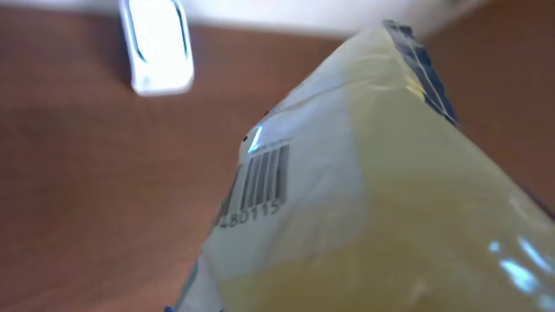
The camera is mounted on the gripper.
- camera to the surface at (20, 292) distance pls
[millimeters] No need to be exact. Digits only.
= 335
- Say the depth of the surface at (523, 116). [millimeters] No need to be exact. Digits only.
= 650
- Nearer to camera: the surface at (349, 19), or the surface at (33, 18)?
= surface at (33, 18)
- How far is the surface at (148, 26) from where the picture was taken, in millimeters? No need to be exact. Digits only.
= 394
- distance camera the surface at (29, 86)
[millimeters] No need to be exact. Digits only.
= 376
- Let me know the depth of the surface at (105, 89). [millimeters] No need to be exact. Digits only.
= 422
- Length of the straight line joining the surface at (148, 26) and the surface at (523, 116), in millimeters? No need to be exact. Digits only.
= 802
